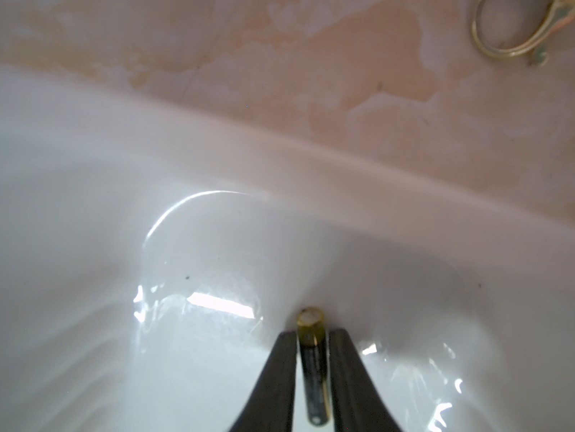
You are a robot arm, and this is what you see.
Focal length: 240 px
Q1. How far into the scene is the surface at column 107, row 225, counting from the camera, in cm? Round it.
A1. ~9 centimeters

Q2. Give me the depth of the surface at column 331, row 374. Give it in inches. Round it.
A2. ~3 inches

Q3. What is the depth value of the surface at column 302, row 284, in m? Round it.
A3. ~0.09 meters

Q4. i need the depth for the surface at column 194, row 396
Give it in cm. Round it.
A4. ~11 centimeters

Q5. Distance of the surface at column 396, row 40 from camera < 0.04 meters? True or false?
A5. False

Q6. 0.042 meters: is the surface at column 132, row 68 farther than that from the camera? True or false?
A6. True

